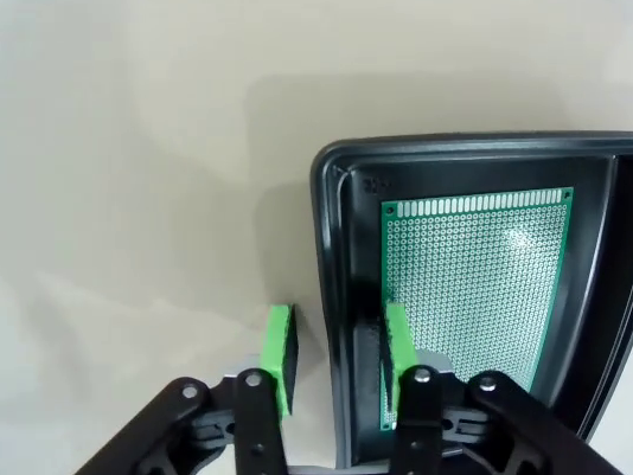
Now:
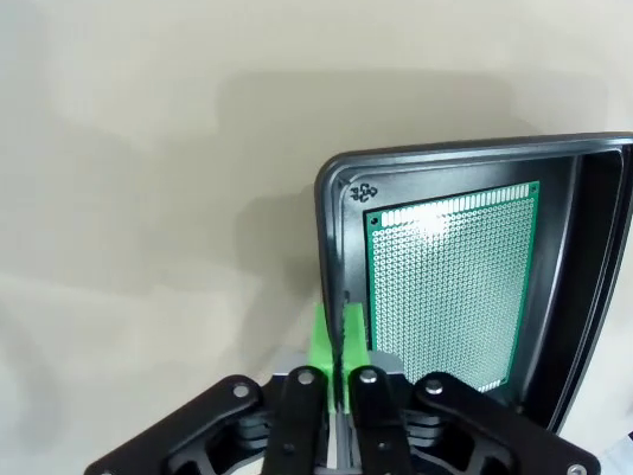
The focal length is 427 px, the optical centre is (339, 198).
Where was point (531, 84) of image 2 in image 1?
[533, 31]
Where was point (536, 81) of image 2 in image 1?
[539, 27]
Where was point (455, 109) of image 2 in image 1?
[438, 51]
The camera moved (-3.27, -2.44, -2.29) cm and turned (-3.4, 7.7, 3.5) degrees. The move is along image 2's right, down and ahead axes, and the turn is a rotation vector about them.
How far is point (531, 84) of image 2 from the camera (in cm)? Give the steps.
Same point in image 1: (533, 31)
Lens distortion: too large to triangulate
Estimated depth ≈ 16.1 cm
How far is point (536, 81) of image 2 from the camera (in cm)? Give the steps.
Same point in image 1: (539, 27)
Lens distortion: too large to triangulate
Estimated depth ≈ 16.1 cm
